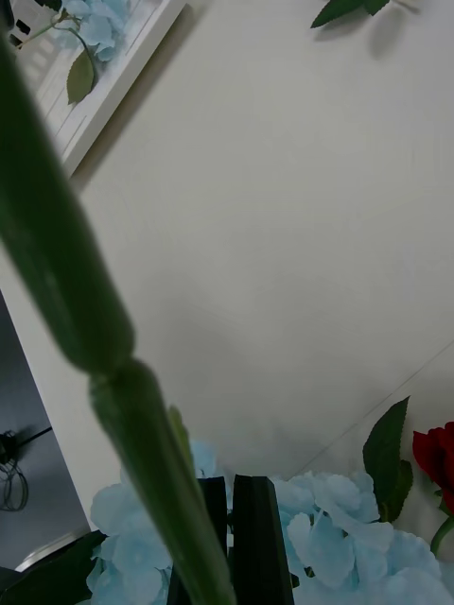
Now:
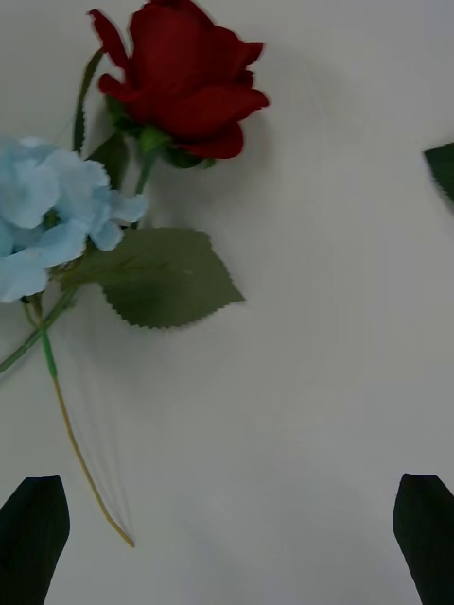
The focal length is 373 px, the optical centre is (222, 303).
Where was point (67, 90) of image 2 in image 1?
[347, 402]
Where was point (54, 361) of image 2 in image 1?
out of view
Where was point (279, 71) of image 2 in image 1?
out of view
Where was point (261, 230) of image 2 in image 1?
out of view
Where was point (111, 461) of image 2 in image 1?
out of view
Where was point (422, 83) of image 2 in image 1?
out of view
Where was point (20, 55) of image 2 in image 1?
[302, 362]
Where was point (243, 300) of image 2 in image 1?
out of view
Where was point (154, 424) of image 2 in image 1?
out of view
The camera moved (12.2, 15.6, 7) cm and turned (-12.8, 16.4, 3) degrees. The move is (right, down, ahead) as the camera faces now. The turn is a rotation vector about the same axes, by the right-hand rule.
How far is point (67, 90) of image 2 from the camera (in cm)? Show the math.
Match in image 1: (347, 402)
Lens distortion: small
Without the rotation = (347, 402) rotated by (12.8, -16.4, -3) degrees = (236, 310)
Disparity in y = 310 - 90 = 220 px
Pixels from centre = 310 - 303 = 7 px
Depth = (focal length · move down - pixels from centre · move ahead) / disparity = (373 · 15.6 - 7 · 7) / 220 = (5818.8 - 49) / 220 = 5769.8 / 220 = 26.2 cm
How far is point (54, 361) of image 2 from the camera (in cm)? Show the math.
Match in image 1: out of view, so can't triangulate
Depth ≈ 27.8 cm
